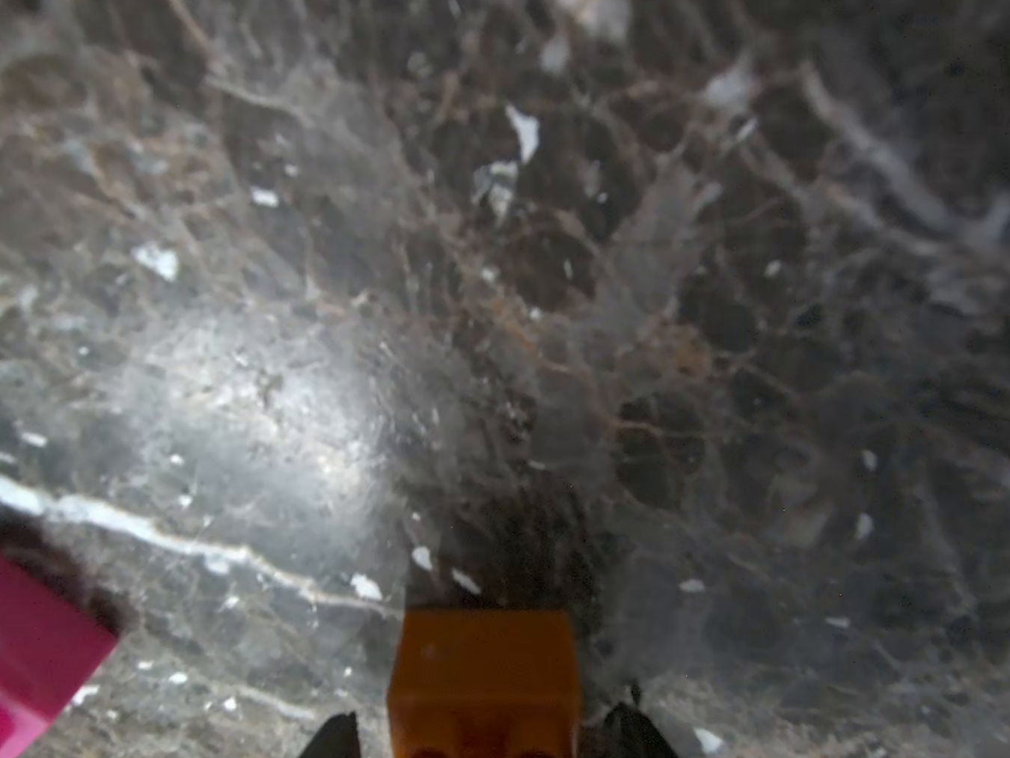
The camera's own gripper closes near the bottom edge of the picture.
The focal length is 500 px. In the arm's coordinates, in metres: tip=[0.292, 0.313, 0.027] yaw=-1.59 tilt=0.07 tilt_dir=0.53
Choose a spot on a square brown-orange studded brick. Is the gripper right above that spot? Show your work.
Square brown-orange studded brick: at (485, 660)
Spot straight below the gripper: (481, 739)
Error right in the image: about 0.001 m
Error up in the image: about 0.020 m
Image right, in the arm's axes = (cos(yaw), sin(yaw)) = (cos(-1.59), sin(-1.59)) = (-0.019, -1.000)
Image up, in the arm's axes = (-sin(yaw), cos(yaw)) = (1.000, -0.019)
Move = error right * image right + error up * image up = 0.001 * (-0.019, -1.000) + 0.020 * (1.000, -0.019) = (0.020, -0.001) m
Goal = tip + move = (0.292, 0.313) + (0.020, -0.001) = (0.312, 0.312) m
Distance to move = sqrt(0.020^2 + (-0.001)^2) = 0.02002 m
Lined up (within 0.02 m)? 0.02002 >= 0.02, so no
